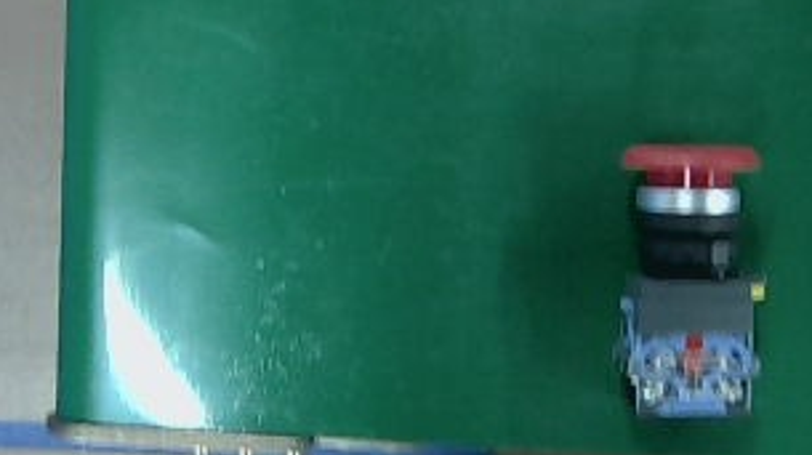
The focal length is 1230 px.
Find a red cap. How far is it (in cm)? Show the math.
Position in the image: (672, 166)
Edges: (624, 166), (760, 166)
Size in pixels = 760 - 624 = 136 px
True size ≈ 4.1 cm
Distance from the camera = focal length × true size / size in pixels = 1230 × 4.1 / 136 = 37.1 cm
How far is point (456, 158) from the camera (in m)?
0.371
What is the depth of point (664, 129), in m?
0.371
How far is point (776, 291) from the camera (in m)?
0.378
